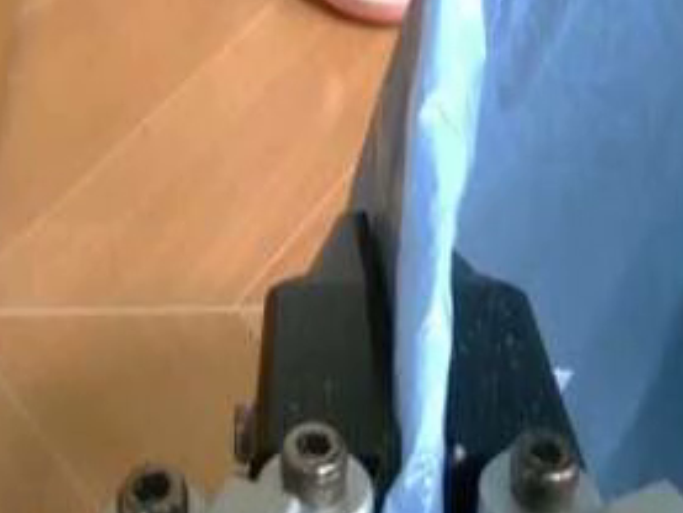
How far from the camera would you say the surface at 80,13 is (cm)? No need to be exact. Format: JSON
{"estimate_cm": 67}

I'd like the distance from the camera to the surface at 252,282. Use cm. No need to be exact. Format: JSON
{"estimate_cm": 59}

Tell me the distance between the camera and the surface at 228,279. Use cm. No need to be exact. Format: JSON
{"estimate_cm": 58}

